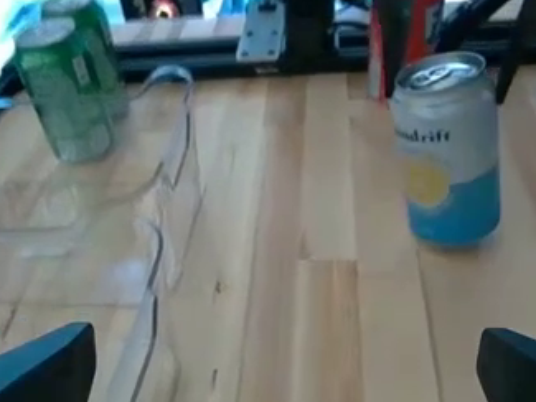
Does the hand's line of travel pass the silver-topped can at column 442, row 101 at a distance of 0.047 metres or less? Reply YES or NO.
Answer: NO
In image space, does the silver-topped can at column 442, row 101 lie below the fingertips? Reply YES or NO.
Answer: NO
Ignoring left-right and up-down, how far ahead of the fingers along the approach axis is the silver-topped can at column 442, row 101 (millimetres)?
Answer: roughly 240 millimetres
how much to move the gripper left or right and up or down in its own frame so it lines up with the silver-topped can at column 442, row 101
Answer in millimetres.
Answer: 111 millimetres to the right, 36 millimetres up
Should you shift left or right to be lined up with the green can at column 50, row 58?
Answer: left
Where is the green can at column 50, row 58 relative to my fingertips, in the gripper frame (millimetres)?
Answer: 174 millimetres to the left, 63 millimetres up, 388 millimetres forward
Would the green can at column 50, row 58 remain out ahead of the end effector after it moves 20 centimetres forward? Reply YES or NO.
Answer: YES
